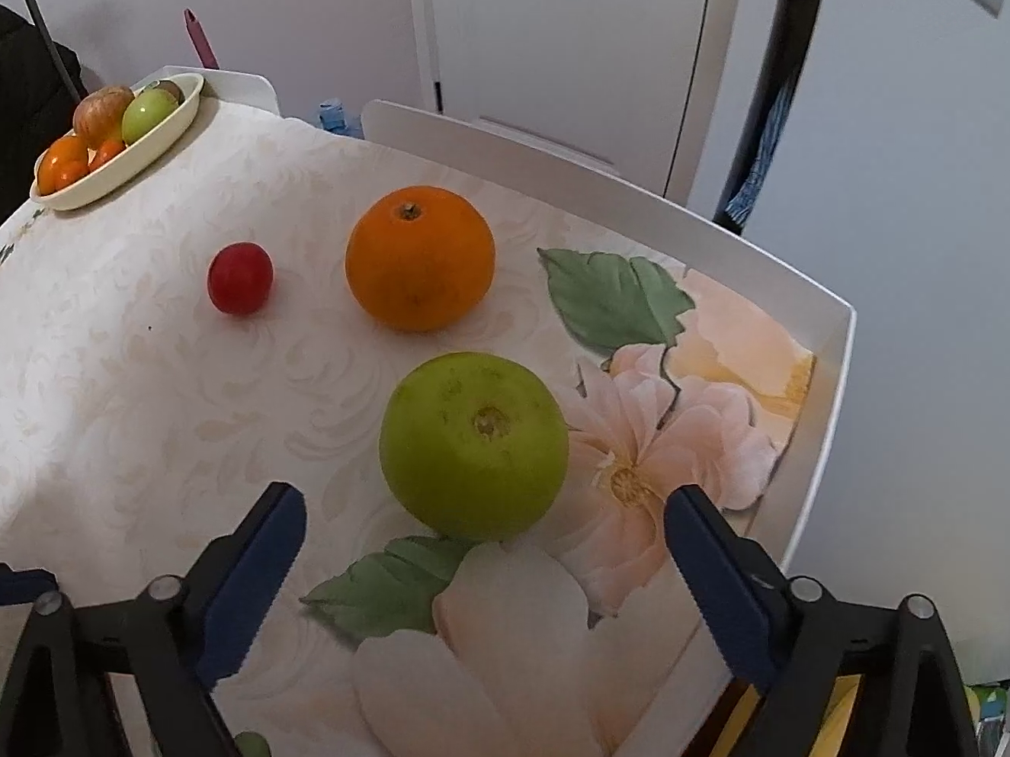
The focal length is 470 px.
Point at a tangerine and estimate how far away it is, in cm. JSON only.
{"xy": [423, 252], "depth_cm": 15.5}
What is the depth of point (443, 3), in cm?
101.4
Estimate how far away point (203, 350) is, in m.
0.18
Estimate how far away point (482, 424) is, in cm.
11.1
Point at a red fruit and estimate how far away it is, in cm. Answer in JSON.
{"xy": [241, 269], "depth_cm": 17.9}
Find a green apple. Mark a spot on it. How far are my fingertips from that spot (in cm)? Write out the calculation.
Where the fingertips would meet: pixel (485, 490), depth ~ 12.9 cm
Green apple: pixel (473, 441), depth ~ 10.9 cm
Ahead = object depth - fingertip depth = 10.9 - 12.9 = -2.0 cm
Right of the fingertips ~ -0.3 cm
Down from the fingertips ~ -1.8 cm
Total distance = sqrt(ahead**2 + right**2 + down**2) = sqrt((-2.0)**2 + (-0.3)**2 + (-1.8)**2) = 2.7 cm
